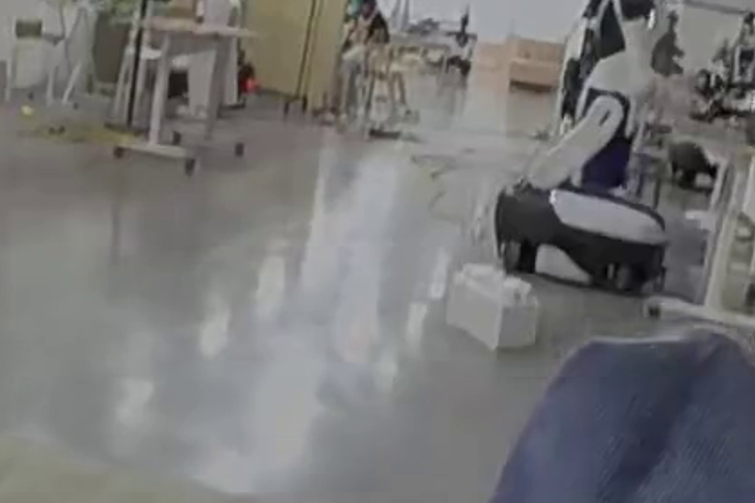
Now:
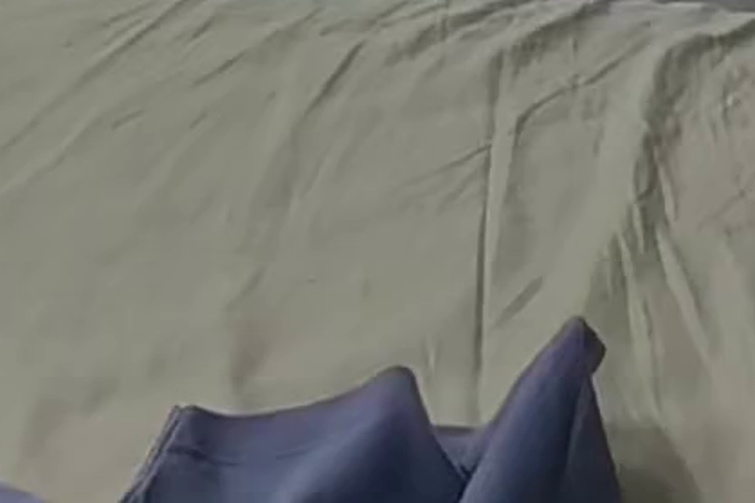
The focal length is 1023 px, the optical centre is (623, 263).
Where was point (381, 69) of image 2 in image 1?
out of view
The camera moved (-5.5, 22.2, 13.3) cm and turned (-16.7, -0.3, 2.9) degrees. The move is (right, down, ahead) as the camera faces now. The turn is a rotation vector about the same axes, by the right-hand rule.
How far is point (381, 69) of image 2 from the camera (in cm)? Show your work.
In image 1: out of view, so can't triangulate
Estimated depth ≈ 63.6 cm
